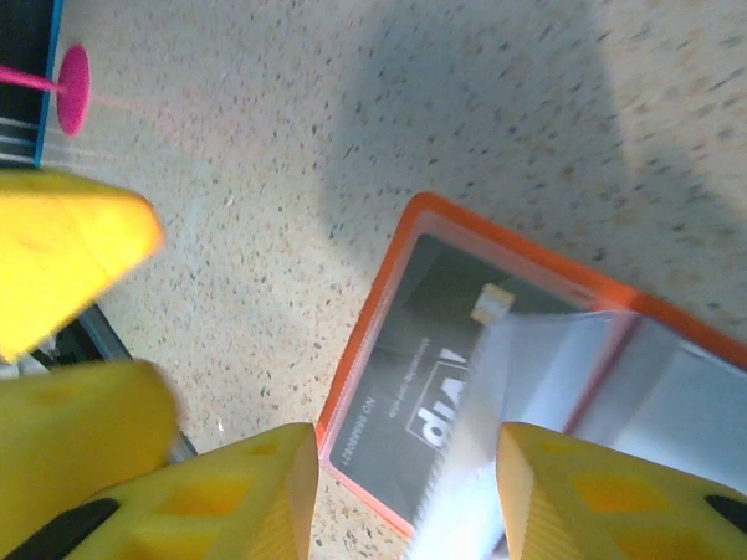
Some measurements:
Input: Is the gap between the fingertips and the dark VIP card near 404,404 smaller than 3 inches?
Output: yes
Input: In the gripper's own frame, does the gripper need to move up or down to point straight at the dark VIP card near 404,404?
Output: down
